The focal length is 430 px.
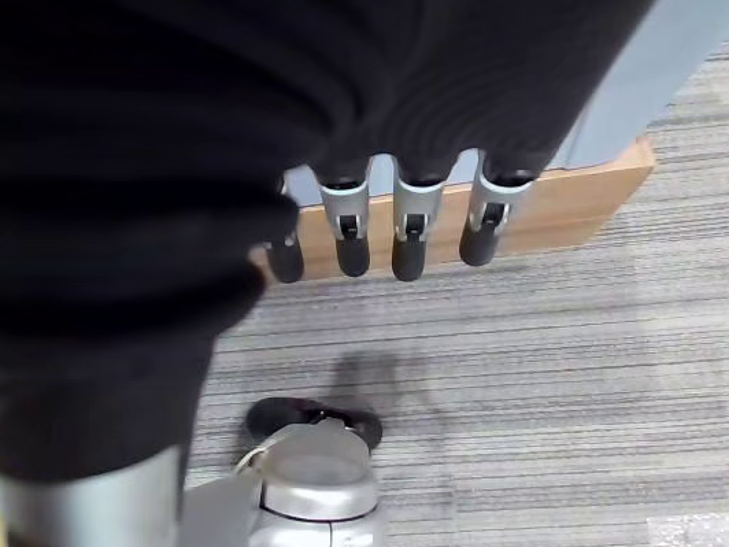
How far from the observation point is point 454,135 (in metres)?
0.10

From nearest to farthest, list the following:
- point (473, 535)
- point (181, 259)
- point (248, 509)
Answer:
1. point (181, 259)
2. point (248, 509)
3. point (473, 535)

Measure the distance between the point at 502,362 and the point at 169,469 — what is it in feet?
1.87

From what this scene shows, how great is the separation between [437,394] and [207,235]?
22.53 inches

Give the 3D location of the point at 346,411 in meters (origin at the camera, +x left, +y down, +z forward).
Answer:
(0.025, 0.184, 0.563)

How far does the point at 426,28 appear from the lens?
7.0 centimetres

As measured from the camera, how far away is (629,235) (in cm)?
67.3

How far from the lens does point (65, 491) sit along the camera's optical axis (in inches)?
3.29

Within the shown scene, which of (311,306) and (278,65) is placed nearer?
(278,65)

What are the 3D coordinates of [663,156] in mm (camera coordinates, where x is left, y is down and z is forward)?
(-466, -179, 717)

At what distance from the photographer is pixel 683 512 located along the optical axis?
535 millimetres

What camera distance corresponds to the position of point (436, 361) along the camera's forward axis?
61.1cm

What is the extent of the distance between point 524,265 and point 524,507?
0.34m

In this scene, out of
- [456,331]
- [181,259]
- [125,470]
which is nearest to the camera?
[181,259]

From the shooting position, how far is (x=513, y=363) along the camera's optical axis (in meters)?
0.61

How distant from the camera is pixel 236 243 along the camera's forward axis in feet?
0.22

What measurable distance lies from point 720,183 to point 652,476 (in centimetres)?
45.6

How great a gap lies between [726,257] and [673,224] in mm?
84

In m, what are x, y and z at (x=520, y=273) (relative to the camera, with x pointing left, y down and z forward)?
(-0.230, 0.001, 0.658)

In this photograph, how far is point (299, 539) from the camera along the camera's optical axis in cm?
21.6

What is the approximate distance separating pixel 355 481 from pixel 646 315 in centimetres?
55.3

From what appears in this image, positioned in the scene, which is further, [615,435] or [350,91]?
[615,435]

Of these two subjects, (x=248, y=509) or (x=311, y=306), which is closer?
(x=248, y=509)
